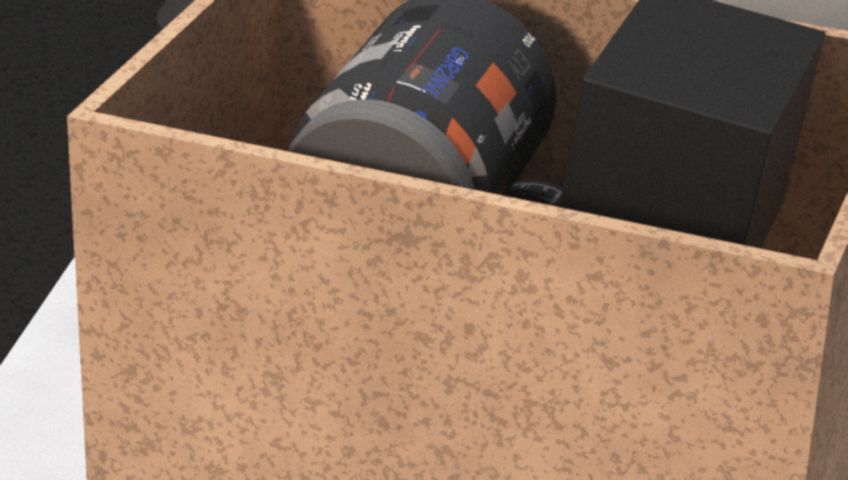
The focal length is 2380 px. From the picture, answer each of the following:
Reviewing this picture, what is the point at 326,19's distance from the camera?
3.566ft

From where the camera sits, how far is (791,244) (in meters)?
1.06

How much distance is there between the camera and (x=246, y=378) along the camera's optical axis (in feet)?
3.12

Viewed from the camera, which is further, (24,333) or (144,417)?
(24,333)

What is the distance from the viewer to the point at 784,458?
878mm

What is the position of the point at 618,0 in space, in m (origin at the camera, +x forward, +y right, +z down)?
(1.030, 0.084, -0.104)

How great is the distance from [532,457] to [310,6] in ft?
0.89

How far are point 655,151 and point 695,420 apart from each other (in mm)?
106

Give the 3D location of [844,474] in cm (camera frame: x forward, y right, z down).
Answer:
(101.0, 17.8, 9.9)

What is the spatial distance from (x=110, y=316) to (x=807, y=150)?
30.9 centimetres

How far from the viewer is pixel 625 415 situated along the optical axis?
894 millimetres

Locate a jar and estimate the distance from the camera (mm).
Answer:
(438, 98), 942 mm

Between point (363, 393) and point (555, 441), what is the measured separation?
0.259 ft

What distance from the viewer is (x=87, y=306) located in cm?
96.2

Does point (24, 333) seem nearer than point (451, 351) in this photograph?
No

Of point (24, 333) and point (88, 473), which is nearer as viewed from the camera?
point (88, 473)

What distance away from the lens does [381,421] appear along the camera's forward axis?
93.7 centimetres

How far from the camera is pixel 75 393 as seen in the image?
45.11 inches
